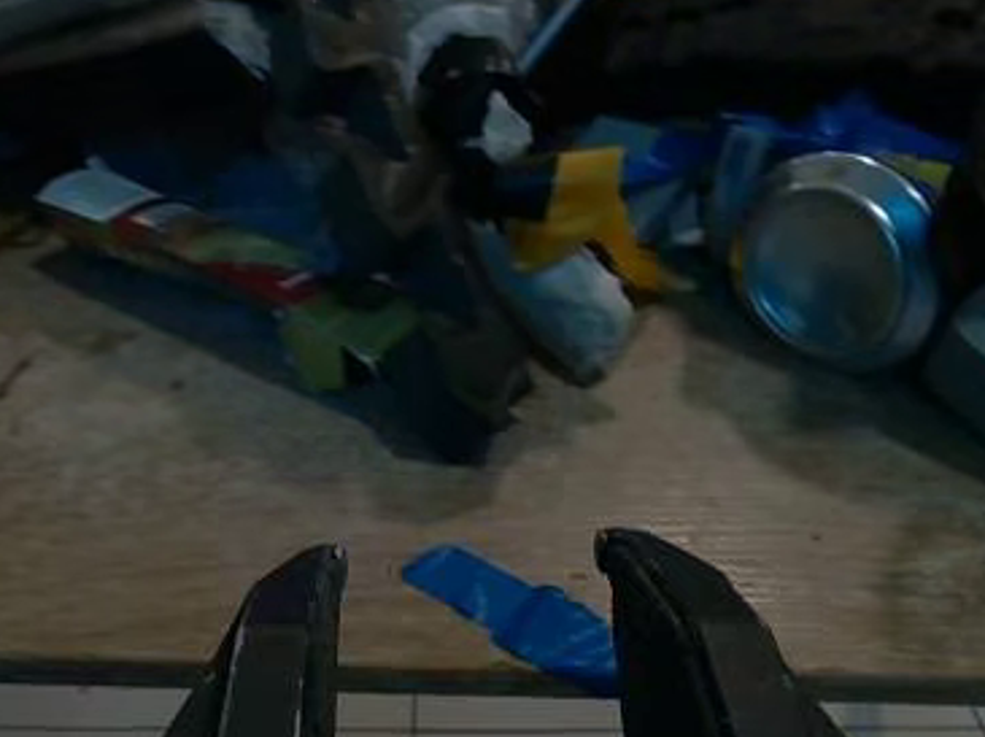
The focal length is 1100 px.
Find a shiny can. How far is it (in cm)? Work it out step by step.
Position in the image: (843, 252)
Edges: (752, 213), (938, 306)
Size in pixels = √((938 - 752)² + (306 - 213)²) = 208 px
Physical size ≈ 5.6 cm
Distance from the camera = focal length · physical size / size in pixels = 1100 · 5.6 / 208 = 29.6 cm
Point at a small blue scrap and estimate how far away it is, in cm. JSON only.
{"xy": [511, 611], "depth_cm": 24.5}
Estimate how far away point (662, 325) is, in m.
0.34
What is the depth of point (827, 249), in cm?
30.2
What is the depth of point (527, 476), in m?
0.28
